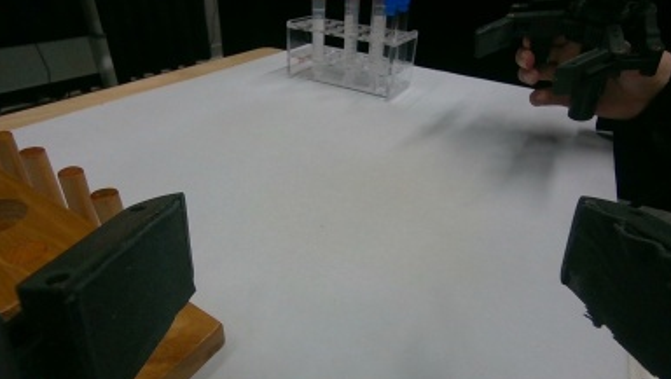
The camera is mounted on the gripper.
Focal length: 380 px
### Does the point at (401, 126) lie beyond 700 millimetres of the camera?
No.

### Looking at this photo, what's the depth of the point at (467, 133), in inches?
It's about 16.2 inches away.

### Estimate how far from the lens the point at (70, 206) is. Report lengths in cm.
I'd say 17.3 centimetres.

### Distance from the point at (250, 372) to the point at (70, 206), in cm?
Estimated: 11.1 centimetres.

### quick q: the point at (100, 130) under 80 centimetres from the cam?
Yes.

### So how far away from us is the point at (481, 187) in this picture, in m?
I'd say 0.318 metres.

